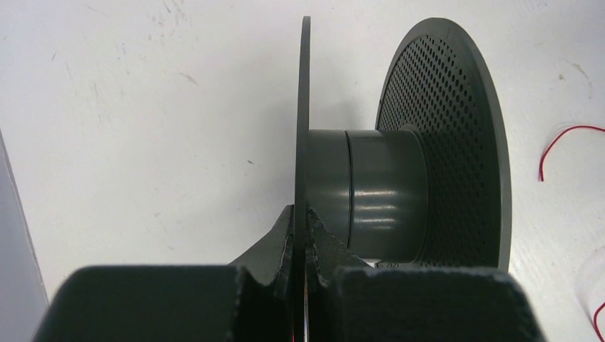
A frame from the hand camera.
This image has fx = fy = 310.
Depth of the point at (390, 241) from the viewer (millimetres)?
156
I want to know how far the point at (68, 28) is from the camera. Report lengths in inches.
14.9
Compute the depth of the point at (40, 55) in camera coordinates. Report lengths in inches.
15.2
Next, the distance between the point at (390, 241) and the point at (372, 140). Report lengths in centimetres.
5.4
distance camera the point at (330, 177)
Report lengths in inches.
6.0
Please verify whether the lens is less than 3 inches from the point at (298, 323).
no
